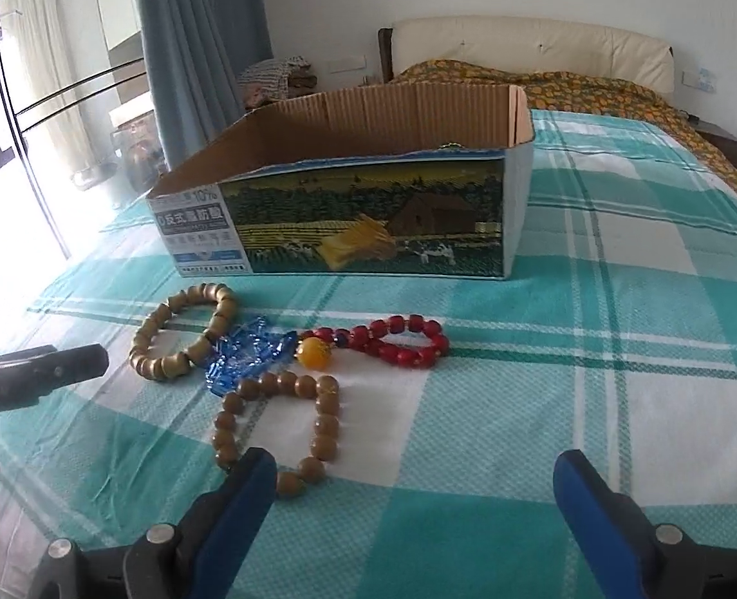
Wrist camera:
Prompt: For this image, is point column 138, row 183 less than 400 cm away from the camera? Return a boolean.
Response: True

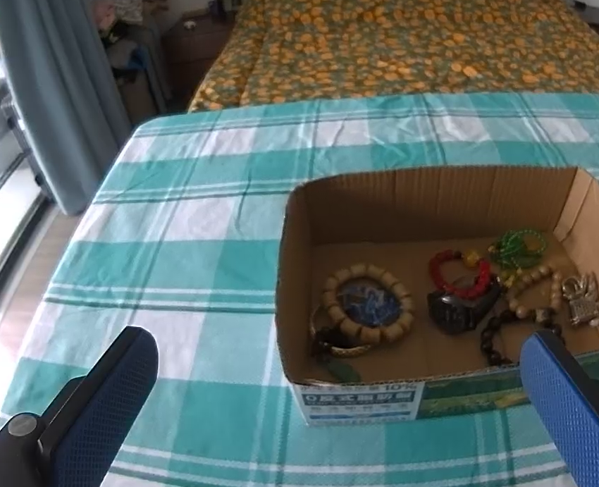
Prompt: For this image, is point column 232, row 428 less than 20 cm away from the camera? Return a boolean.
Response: False

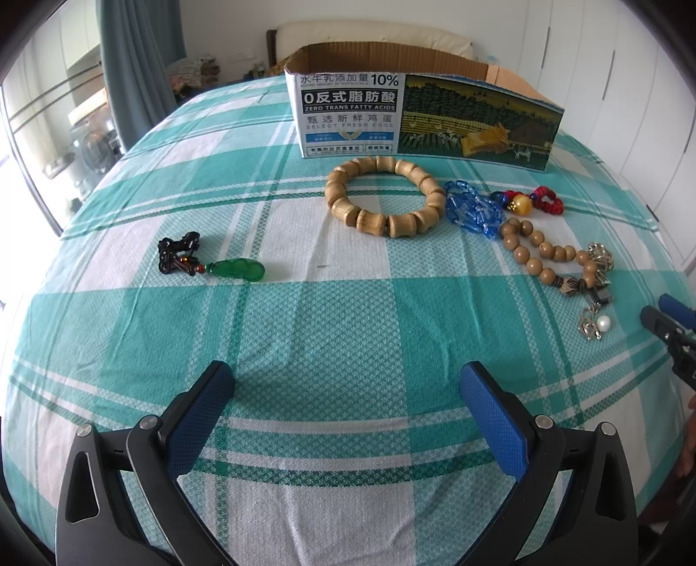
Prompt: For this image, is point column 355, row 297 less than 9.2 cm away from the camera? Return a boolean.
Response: False

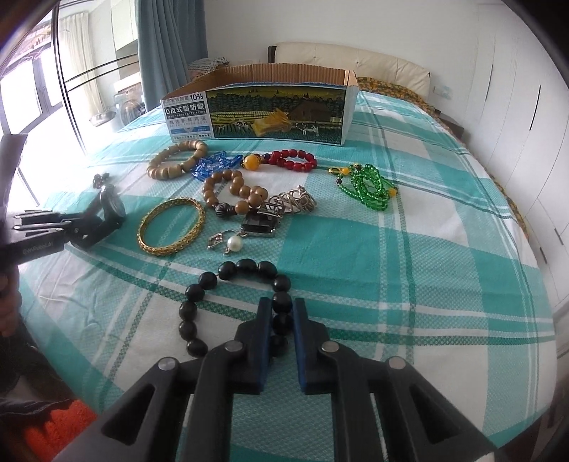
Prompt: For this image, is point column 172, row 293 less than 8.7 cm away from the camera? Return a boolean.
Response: False

